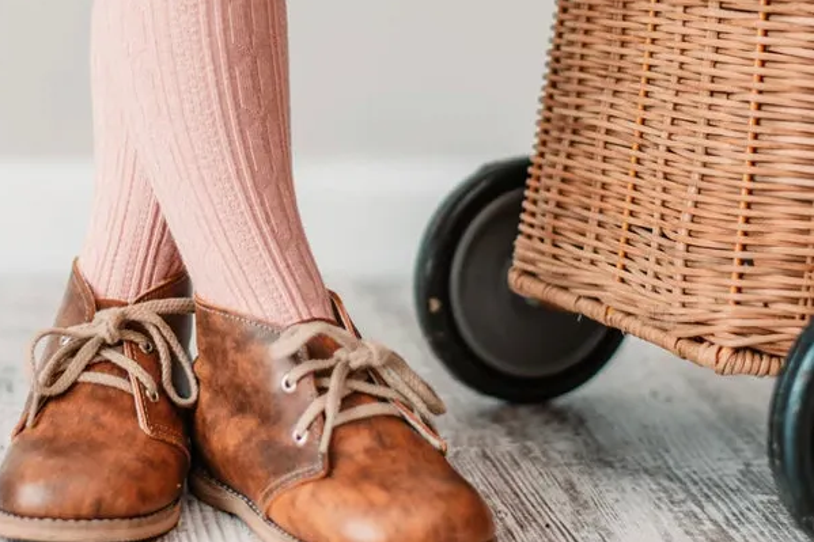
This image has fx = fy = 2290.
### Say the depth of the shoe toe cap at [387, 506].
I'd say 917 mm.

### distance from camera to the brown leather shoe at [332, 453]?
Estimated at 939 mm.

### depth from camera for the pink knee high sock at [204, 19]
I'd say 936 mm.

